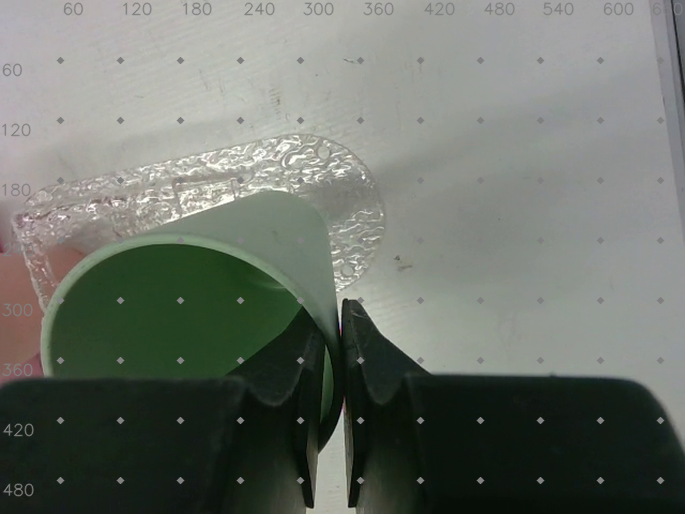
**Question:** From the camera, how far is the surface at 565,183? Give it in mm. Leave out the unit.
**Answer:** 273

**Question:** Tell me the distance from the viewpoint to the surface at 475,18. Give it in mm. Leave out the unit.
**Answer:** 258

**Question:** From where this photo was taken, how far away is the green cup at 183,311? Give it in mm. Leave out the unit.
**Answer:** 174

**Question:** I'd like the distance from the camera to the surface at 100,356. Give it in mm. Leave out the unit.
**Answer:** 137

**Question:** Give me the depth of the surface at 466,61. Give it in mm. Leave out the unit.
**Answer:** 264

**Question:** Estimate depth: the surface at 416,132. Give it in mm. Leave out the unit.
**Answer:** 277

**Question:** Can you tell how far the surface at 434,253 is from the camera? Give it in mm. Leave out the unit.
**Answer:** 293

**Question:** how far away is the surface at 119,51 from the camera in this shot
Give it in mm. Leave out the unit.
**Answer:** 287

